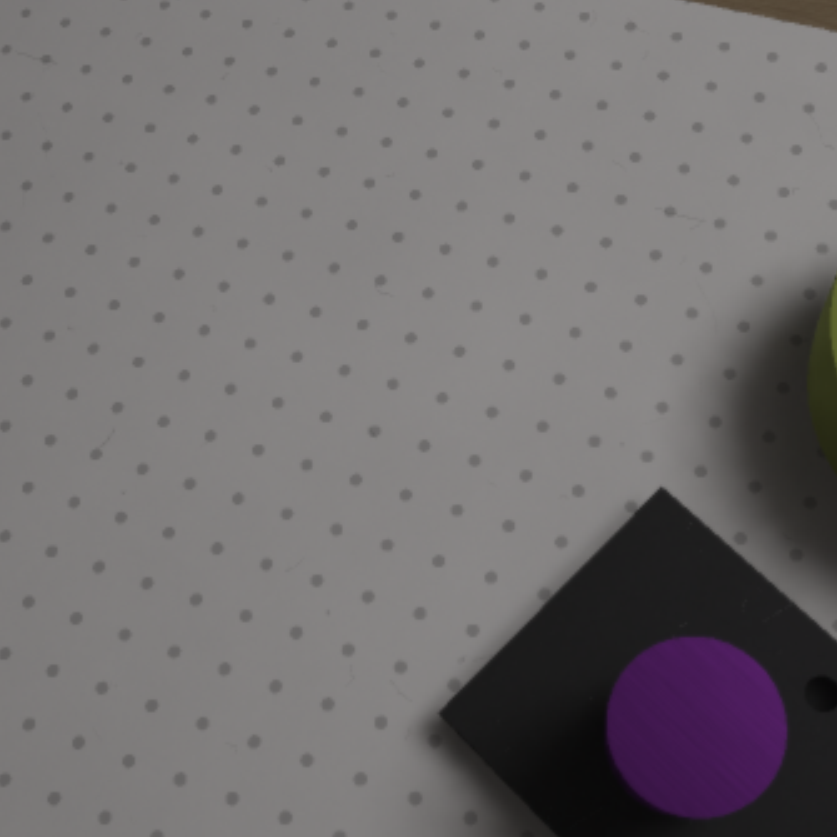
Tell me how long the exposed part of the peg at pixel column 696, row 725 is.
about 3.8 centimeters
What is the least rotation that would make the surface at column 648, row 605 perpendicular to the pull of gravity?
about 0 deg
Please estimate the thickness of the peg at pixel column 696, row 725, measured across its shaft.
about 3.3 centimeters
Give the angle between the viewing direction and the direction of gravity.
about 24 deg
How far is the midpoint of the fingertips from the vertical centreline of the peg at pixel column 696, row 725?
about 3.2 centimeters
